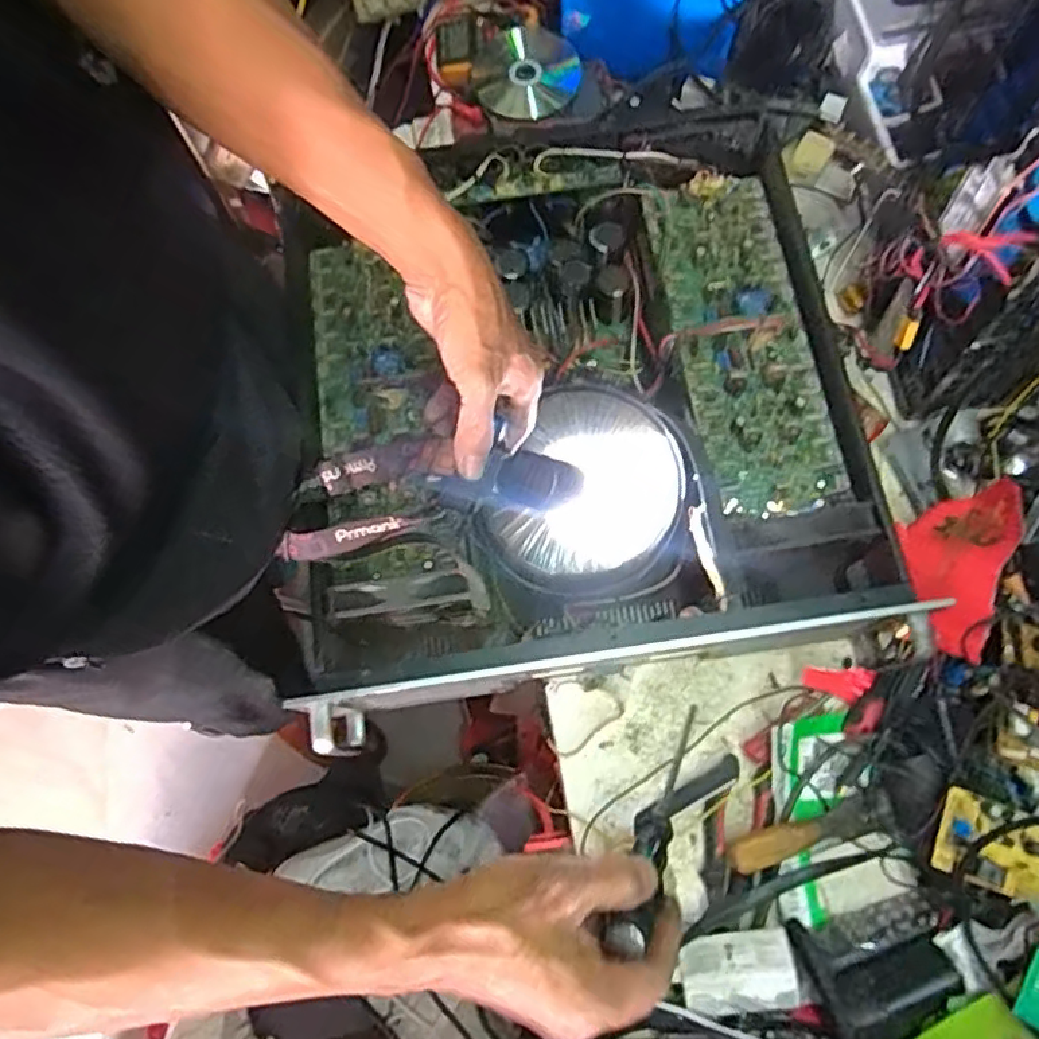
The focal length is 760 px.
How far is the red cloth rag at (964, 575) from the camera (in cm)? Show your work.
Edges: (976, 492), (976, 663)
Real span ≈ 13.7 cm
Apparent span = 663 - 492 = 171 px
Distance from the camera = focal length × real span / apparent span = 760 × 13.7 / 171 = 60.9 cm
